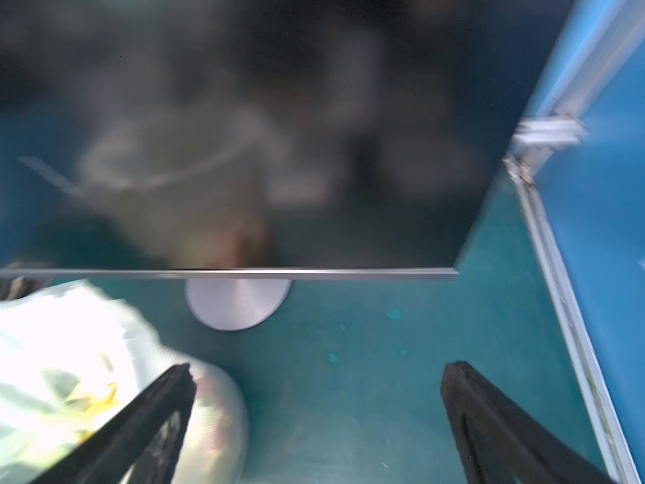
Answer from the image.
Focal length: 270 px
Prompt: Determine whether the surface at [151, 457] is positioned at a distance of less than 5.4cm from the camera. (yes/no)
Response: no

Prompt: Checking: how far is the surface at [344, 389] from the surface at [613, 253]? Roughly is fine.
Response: approximately 0.44m

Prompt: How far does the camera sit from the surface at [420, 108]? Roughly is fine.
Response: approximately 0.15m

